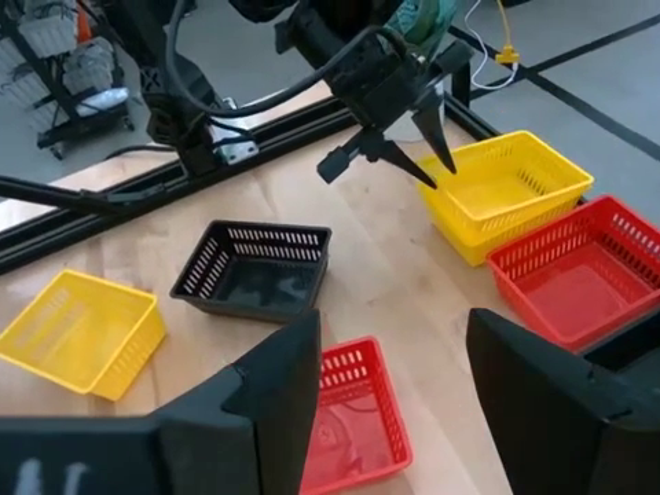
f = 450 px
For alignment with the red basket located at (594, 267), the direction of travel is right.
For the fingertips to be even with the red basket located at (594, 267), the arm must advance 322 mm.
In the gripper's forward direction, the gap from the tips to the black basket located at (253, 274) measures 395 mm.
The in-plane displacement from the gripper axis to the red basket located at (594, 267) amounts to 236 mm right and 119 mm down.
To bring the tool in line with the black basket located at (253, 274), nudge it left.
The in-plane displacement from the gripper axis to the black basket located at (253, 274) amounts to 127 mm left and 158 mm down.
